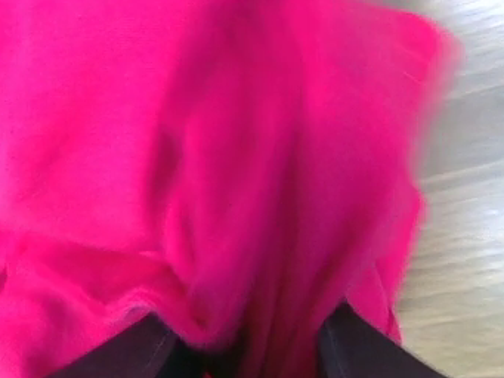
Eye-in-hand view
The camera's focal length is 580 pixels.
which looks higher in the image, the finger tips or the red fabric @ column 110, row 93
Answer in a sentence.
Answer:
The red fabric @ column 110, row 93 is higher in the image.
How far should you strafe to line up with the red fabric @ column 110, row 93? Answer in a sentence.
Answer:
I need to move sideways to line up with the red fabric, and the move is 3.4 cm to the left.
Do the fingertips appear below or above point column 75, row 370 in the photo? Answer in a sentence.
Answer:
In the photo, the fingertips are above point column 75, row 370.
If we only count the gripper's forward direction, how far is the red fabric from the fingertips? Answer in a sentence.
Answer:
Along where the gripper points, the separation between its tips and the red fabric is 2.8 cm.
